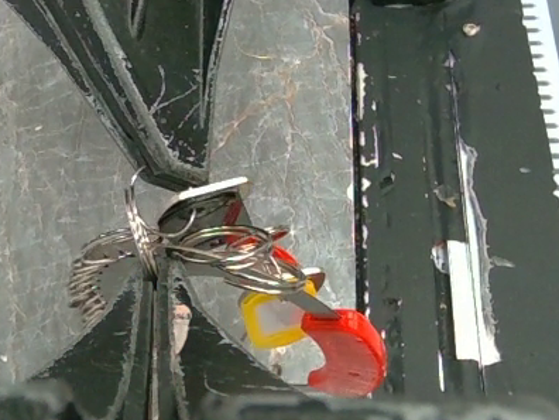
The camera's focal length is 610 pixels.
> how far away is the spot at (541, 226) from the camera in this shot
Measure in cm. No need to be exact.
Roughly 39 centimetres
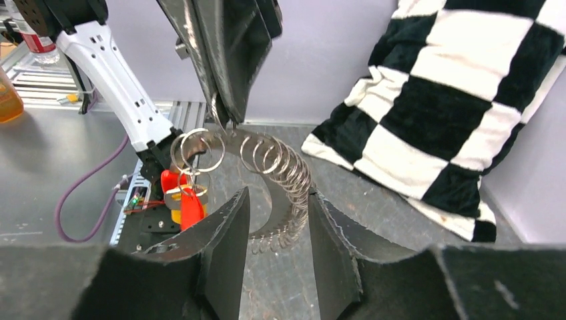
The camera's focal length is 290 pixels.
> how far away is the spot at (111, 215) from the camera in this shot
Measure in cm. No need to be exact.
Roughly 54 centimetres
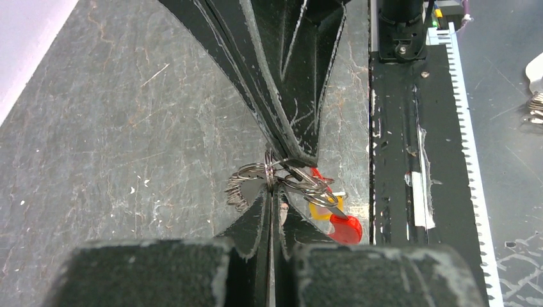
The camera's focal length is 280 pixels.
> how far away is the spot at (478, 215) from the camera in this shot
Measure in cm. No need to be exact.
Roughly 32 centimetres
